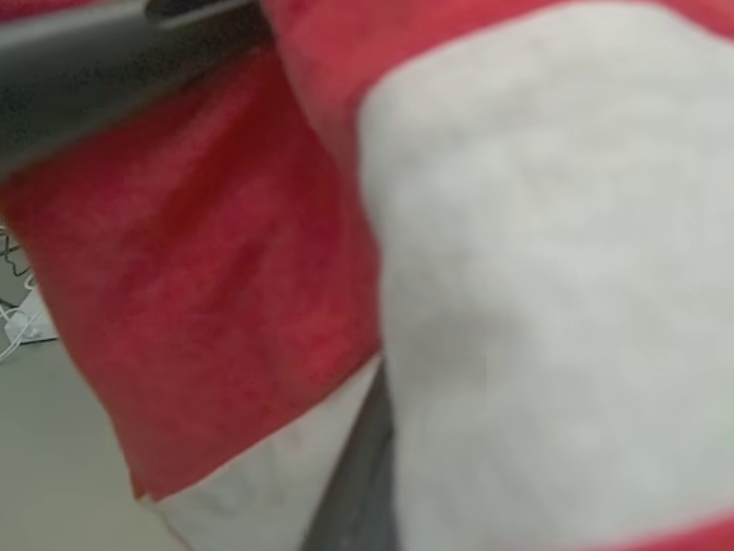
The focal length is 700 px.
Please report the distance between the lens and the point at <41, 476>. 913 mm, roughly.
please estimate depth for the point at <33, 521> The depth is 852 mm.
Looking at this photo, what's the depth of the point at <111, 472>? 901 mm, roughly.
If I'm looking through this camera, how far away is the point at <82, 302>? Depth: 115 mm.
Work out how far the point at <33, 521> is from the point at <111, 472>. About 91 mm.
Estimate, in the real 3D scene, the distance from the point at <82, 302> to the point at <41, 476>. About 899 mm.
